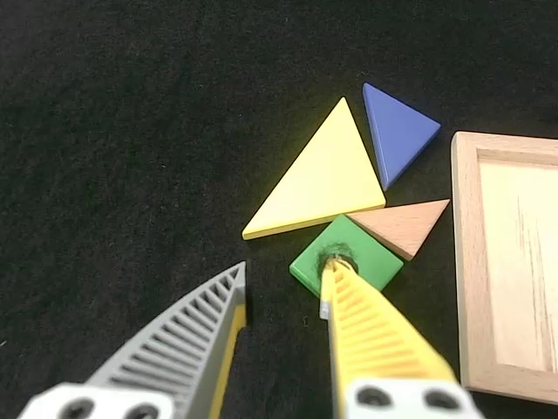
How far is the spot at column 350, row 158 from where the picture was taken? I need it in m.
0.193 metres
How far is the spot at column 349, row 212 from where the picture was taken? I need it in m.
0.180 metres
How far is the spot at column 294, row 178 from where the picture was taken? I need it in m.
0.190 metres
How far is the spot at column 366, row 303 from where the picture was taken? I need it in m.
0.110 metres
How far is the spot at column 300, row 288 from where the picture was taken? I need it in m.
0.172 metres
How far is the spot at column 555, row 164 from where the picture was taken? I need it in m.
0.190 metres
